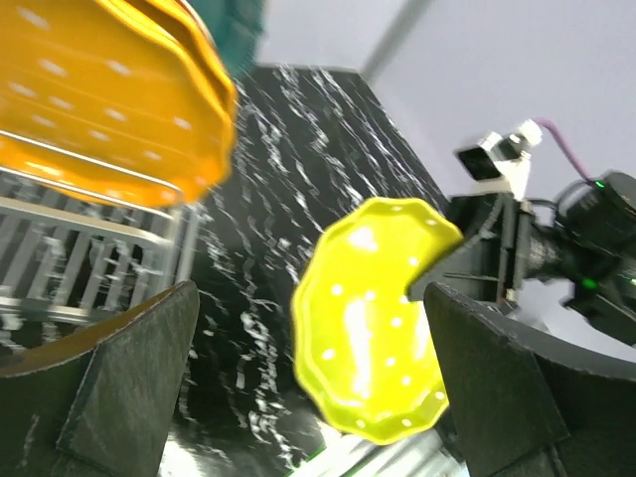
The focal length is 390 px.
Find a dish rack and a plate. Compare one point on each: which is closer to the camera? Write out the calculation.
Dish rack: at (80, 262), depth ~ 46.5 cm
Plate: at (365, 360), depth ~ 30.6 cm
Compare the depths: 30.6 < 46.5
Closer to the camera: plate
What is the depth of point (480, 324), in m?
0.100
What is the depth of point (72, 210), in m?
0.490
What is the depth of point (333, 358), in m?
0.292
